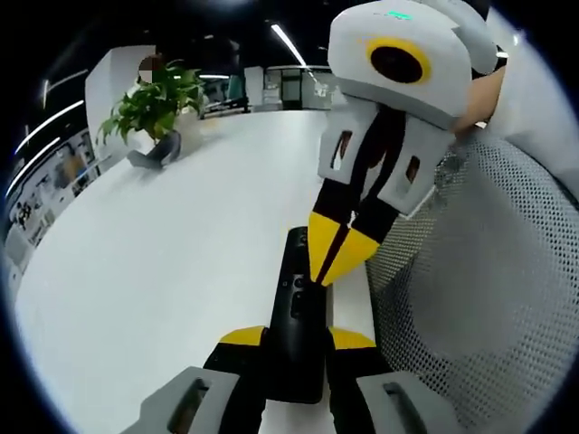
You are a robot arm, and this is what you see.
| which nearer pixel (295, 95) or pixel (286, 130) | pixel (286, 130) |
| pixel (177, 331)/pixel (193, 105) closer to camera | pixel (177, 331) |
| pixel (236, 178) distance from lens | 31 centimetres |
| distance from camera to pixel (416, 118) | 8 centimetres |
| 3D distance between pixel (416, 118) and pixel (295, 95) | 594 centimetres |
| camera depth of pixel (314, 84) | 423 centimetres |
